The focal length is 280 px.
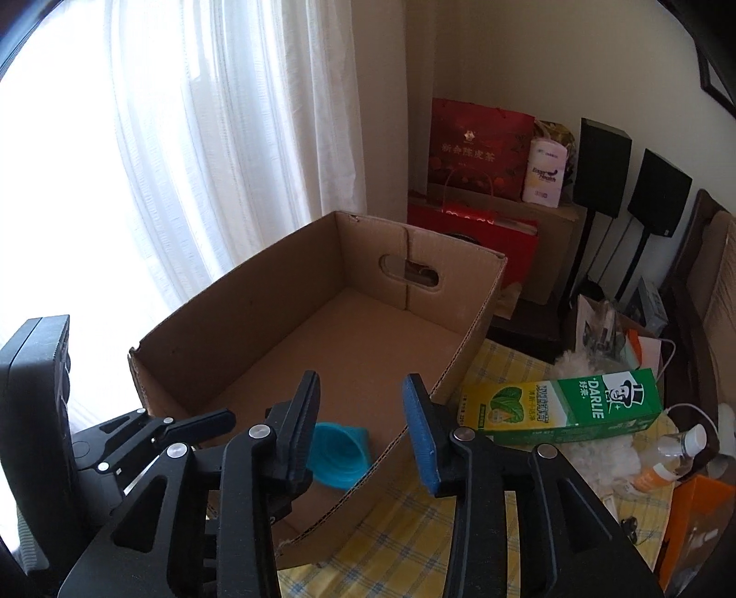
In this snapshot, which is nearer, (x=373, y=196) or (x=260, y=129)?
(x=260, y=129)

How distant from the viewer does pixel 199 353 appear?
0.295 m

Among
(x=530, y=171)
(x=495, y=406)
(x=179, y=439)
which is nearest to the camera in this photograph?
(x=179, y=439)

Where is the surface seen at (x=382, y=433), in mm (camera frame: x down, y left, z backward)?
(140, -24, -288)

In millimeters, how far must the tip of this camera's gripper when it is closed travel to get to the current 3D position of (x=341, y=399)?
212

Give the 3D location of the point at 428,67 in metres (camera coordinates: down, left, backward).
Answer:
(-0.501, -0.142, -0.426)

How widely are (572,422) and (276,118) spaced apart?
513 mm

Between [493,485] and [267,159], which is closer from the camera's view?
[493,485]

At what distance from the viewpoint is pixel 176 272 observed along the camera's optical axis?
34.9 centimetres

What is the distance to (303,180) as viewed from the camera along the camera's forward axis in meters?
0.420

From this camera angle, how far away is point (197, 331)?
287 millimetres

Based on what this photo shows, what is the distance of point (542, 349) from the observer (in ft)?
1.963

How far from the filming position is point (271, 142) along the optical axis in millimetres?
337

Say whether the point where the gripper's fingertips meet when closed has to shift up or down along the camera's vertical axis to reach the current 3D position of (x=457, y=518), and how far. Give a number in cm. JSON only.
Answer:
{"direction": "down", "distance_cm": 1.6}

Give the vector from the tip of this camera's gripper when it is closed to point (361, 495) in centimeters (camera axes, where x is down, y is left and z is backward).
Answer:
(7.9, 0.0, -1.6)

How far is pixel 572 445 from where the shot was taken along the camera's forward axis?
0.206m

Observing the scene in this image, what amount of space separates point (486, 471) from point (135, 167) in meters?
0.413

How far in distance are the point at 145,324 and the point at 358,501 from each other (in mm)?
389

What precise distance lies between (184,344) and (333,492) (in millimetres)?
229

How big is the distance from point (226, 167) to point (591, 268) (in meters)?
1.112

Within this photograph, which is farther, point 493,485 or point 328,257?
point 328,257

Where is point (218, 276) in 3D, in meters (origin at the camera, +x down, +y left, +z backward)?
(-0.045, 0.222, -0.402)

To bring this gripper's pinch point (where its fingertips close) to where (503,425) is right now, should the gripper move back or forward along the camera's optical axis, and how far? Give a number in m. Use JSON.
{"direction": "forward", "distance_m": 0.101}

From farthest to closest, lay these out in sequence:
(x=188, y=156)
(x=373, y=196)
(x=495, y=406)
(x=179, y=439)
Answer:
1. (x=373, y=196)
2. (x=188, y=156)
3. (x=495, y=406)
4. (x=179, y=439)

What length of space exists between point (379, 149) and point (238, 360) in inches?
13.91

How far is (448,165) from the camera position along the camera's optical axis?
0.565 meters

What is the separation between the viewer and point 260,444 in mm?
73
